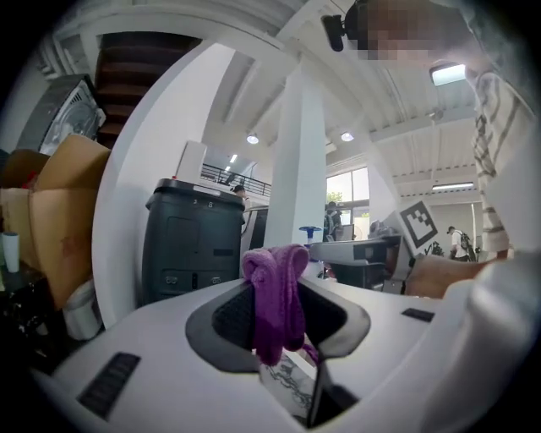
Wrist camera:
Pixel <336, 295> and pixel <350, 196>: which of them is farther from the lens?

pixel <350, 196>

What's the depth to pixel <275, 271>?

0.3 feet

Determine whether pixel <357, 264> or pixel <210, 181> is closer to the camera.

pixel <357, 264>

How far is pixel <347, 145> from where the picture was taken?

15.2 feet

Please give distance of pixel <255, 112> from pixel <210, 181>.

10.7 feet

Depth to pixel <255, 112>, please.

13.8 feet

